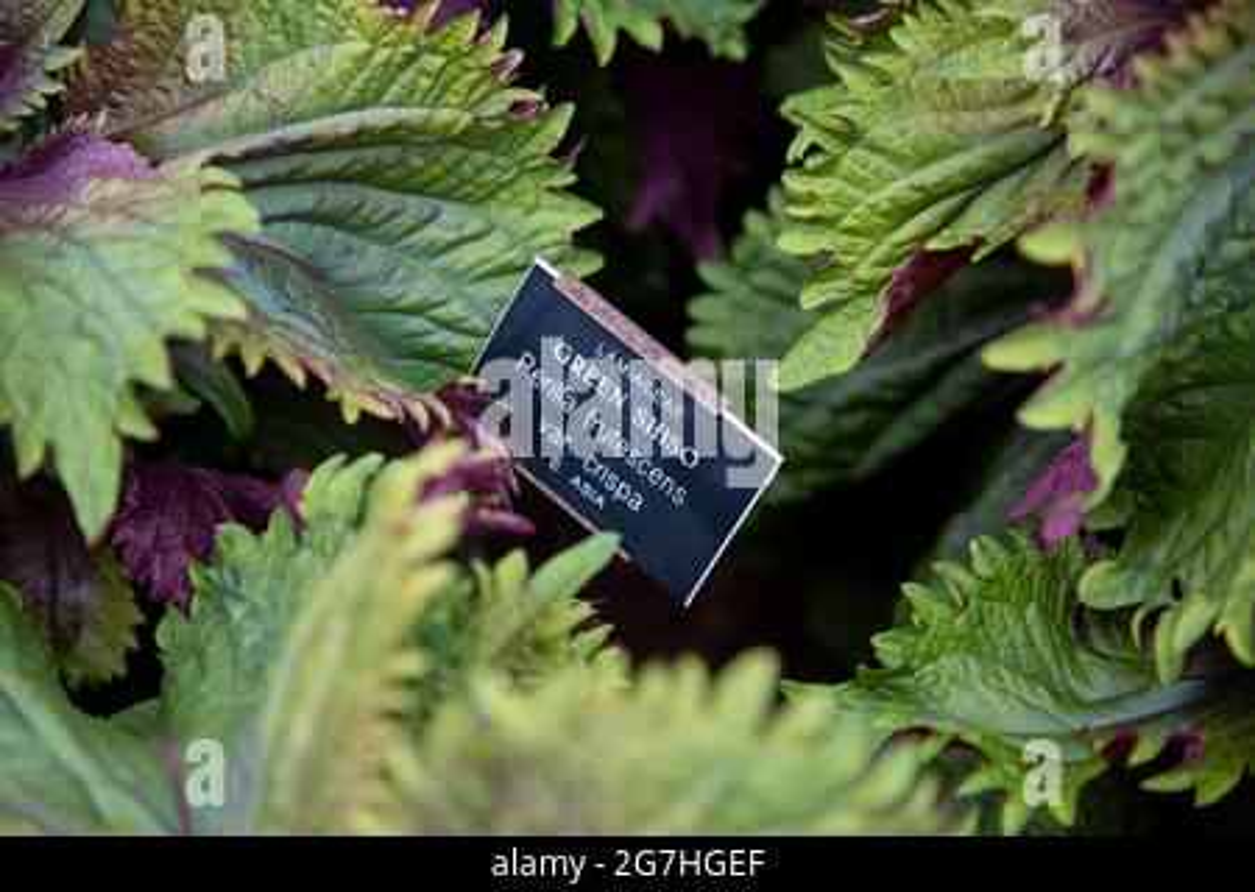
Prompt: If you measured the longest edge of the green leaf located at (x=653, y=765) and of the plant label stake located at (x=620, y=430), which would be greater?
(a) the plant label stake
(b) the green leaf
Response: b

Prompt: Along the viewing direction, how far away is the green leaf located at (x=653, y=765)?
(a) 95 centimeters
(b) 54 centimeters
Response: b

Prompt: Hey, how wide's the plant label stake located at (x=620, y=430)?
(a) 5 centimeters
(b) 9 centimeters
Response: a

